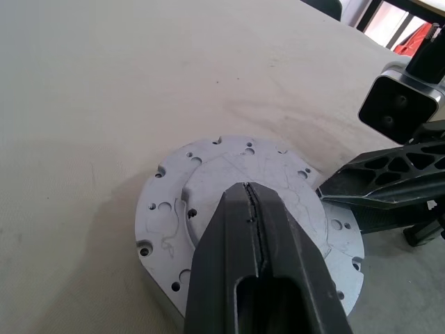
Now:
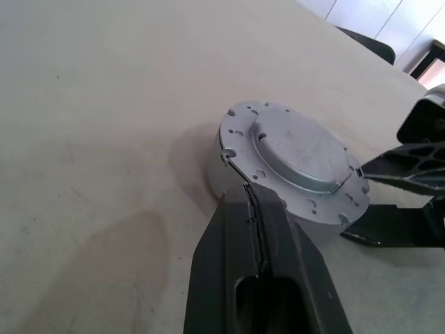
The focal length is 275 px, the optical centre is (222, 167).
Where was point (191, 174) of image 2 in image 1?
[116, 221]
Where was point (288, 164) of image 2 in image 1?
hidden
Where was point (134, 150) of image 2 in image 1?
[37, 211]
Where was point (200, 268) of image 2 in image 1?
on the gripper
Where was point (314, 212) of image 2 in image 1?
hidden
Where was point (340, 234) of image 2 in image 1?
hidden
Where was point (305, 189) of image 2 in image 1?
hidden
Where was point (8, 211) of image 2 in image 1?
out of view
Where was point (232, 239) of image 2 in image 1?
on the gripper
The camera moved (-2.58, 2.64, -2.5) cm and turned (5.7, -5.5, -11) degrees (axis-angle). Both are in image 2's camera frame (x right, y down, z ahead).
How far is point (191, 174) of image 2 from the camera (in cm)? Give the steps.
In image 1: (116, 221)
Lens distortion: small
Corrected for the turn = (116, 221) rotated by (-5.7, 5.5, 11) degrees = (133, 229)
Parallax in x = 133 - 191 = -58 px
Pixels from centre = 133 - 222 = -89 px
Depth = (focal length * move right - pixels from centre * move ahead) / parallax = (275 * (-2.58) - (-89) * (-2.5)) / (-58) = (-709.5 - 222.5) / (-58) = -932 / (-58) = 16.1 cm
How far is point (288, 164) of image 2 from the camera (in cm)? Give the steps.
In image 1: hidden, so can't triangulate
Depth ~ 13.5 cm
